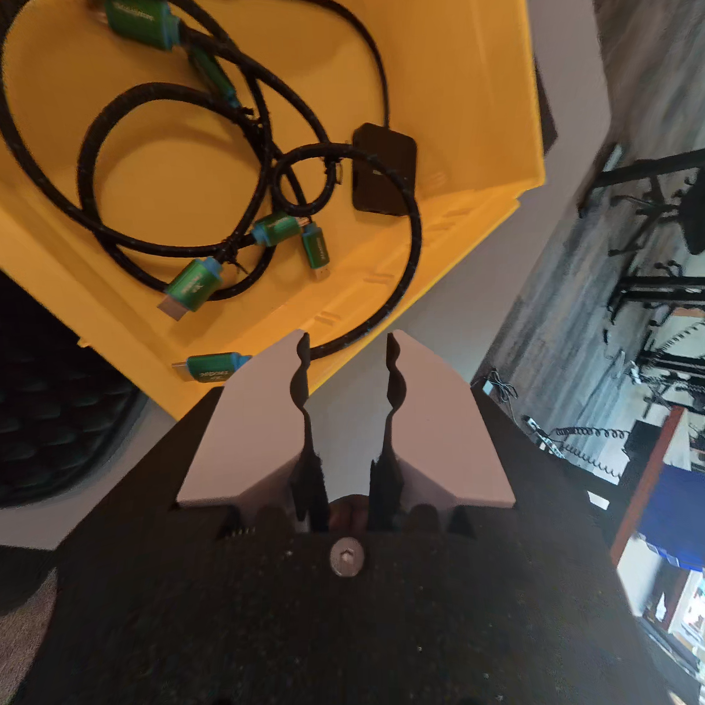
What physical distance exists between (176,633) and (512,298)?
0.46m

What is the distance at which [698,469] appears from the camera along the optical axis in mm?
3816

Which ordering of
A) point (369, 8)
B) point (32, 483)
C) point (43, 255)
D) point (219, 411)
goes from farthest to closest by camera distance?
point (369, 8) → point (32, 483) → point (43, 255) → point (219, 411)

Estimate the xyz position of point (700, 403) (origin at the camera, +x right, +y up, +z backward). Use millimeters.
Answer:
(3687, -539, -3135)

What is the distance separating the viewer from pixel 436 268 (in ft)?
0.61

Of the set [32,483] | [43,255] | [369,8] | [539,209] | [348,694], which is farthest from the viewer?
[539,209]

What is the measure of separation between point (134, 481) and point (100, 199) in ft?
0.57

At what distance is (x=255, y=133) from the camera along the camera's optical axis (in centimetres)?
18.3

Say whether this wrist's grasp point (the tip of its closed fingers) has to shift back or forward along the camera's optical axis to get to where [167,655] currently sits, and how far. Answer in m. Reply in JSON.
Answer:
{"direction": "back", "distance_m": 0.105}

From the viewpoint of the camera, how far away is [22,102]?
142 mm

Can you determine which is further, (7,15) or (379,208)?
(379,208)

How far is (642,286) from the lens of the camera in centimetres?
233.5

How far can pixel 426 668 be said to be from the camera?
0.04 metres

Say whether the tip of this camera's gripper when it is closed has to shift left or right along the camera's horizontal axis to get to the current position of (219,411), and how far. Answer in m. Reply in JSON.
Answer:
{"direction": "left", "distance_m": 0.036}

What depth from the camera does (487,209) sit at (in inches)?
8.64

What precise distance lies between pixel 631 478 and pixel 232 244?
1493mm

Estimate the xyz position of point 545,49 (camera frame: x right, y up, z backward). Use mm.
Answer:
(223, 351, -342)

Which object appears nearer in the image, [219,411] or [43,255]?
[219,411]

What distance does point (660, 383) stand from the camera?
3.14 meters

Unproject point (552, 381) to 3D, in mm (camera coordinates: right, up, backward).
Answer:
(1471, -214, -2172)

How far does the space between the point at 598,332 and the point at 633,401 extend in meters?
1.67

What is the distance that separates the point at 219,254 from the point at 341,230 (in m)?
0.11

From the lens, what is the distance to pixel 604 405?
114.76 inches

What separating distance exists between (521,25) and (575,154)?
341 mm

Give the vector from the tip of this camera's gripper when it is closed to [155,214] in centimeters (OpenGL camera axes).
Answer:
(-11.7, 7.5, -3.3)

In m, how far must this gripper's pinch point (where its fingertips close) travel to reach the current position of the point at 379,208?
0.16
